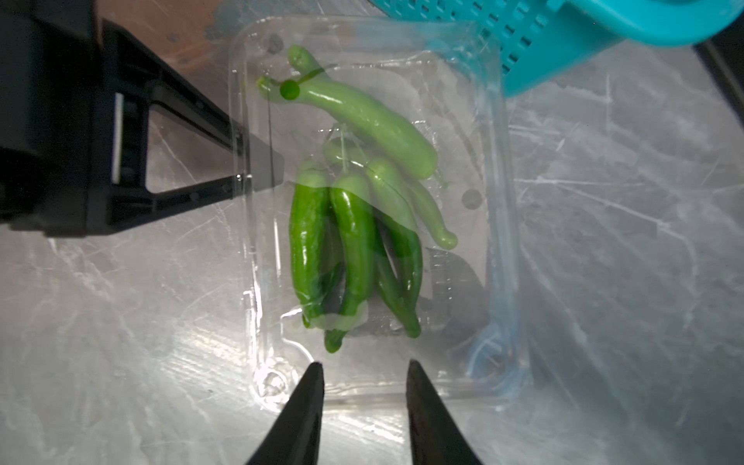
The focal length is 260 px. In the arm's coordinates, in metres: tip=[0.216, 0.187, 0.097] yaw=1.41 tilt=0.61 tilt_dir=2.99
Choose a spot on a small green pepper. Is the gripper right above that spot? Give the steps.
Small green pepper: pixel (350, 191)
Where the gripper would land: (367, 325)
Error right in the image ≈ -0.009 m
Error up in the image ≈ 0.074 m
Image right, in the arm's axes = (cos(yaw), sin(yaw)) = (cos(1.41), sin(1.41)) = (0.160, 0.987)
Image up, in the arm's axes = (-sin(yaw), cos(yaw)) = (-0.987, 0.160)
Move = error right · image right + error up · image up = -0.009 · (0.160, 0.987) + 0.074 · (-0.987, 0.160) = (-0.074, 0.003) m
New position = tip + move = (0.216, 0.187) + (-0.074, 0.003) = (0.142, 0.190) m
Distance to move = √((-0.074)² + 0.003²) = 0.074 m
Lined up (within 0.02 m)? 0.074 ≥ 0.02, so no
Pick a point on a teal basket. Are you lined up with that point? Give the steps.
Teal basket: pixel (548, 34)
Where the gripper would land: (367, 325)
Error right in the image ≈ 0.092 m
Error up in the image ≈ 0.146 m
Image right, in the arm's axes = (cos(yaw), sin(yaw)) = (cos(1.41), sin(1.41)) = (0.160, 0.987)
Image up, in the arm's axes = (-sin(yaw), cos(yaw)) = (-0.987, 0.160)
Move = error right · image right + error up · image up = 0.092 · (0.160, 0.987) + 0.146 · (-0.987, 0.160) = (-0.129, 0.114) m
New position = tip + move = (0.216, 0.187) + (-0.129, 0.114) = (0.087, 0.301) m
Distance to move = √((-0.129)² + 0.114²) = 0.172 m
Lined up (within 0.02 m)? 0.172 ≥ 0.02, so no
